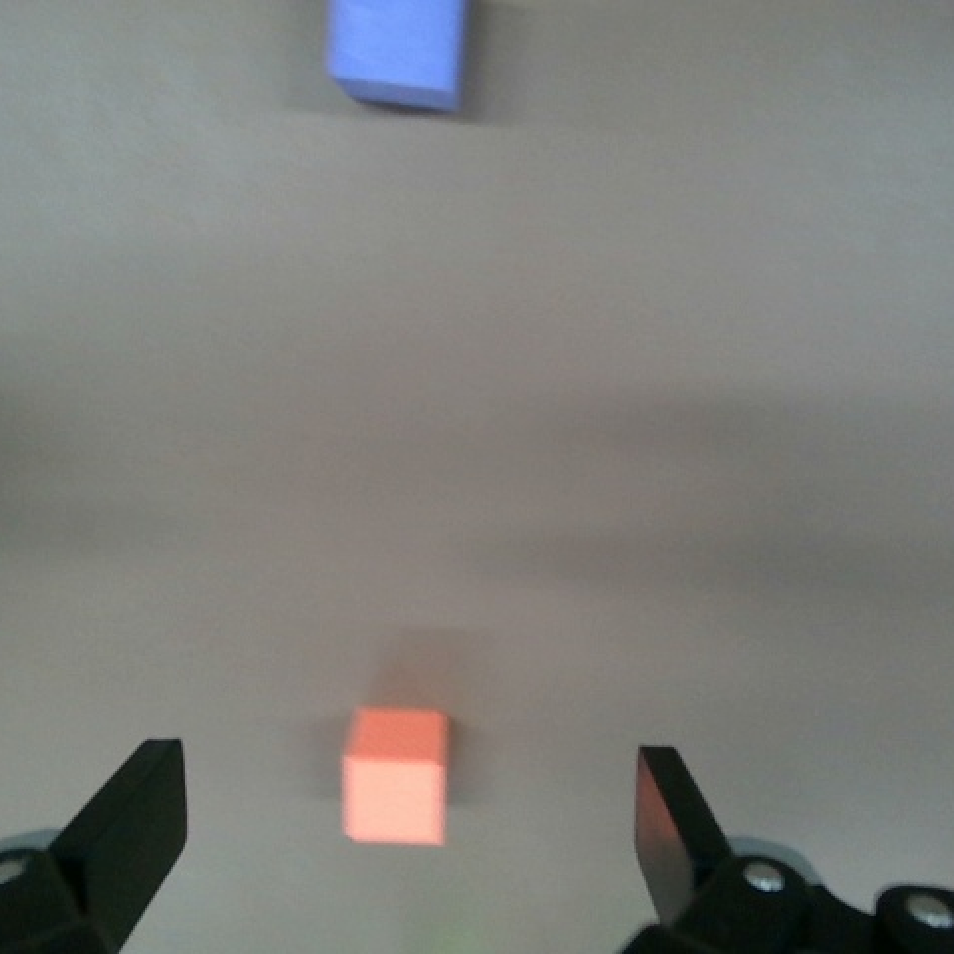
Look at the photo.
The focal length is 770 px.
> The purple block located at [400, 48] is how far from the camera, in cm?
around 36.3 cm
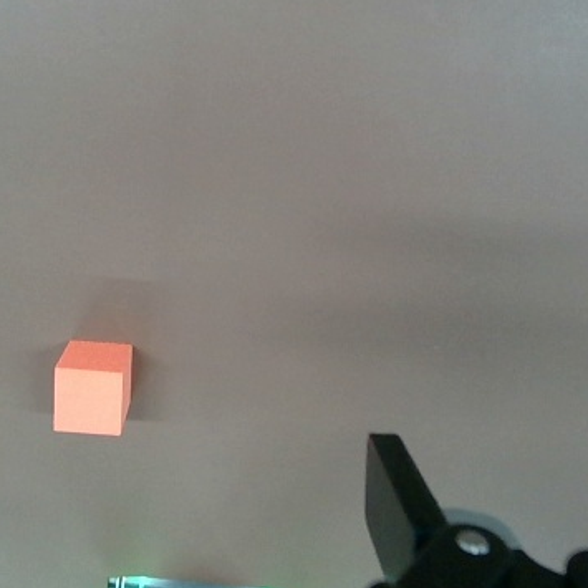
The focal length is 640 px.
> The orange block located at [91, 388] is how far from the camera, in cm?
around 56.5 cm
